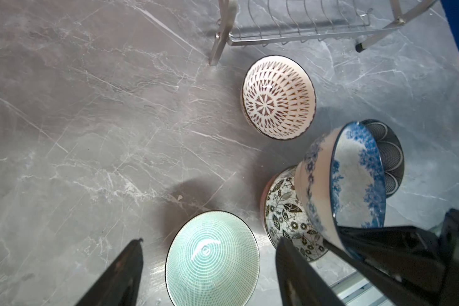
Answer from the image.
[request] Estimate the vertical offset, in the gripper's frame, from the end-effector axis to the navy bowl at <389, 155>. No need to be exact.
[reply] 97 millimeters down
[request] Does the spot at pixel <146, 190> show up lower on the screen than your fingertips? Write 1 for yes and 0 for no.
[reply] 0
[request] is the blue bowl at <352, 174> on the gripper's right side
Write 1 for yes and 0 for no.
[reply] 1
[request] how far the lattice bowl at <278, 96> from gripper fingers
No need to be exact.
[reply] 287 millimeters
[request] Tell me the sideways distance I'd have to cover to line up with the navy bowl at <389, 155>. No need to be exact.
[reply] 288 millimeters right
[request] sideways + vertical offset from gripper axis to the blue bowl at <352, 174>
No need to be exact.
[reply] 162 millimeters right and 61 millimeters down
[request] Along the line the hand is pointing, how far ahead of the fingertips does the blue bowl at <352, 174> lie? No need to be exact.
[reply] 130 millimeters
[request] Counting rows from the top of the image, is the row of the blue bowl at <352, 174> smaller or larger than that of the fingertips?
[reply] smaller
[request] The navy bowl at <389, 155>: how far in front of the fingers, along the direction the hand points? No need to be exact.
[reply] 223 millimeters
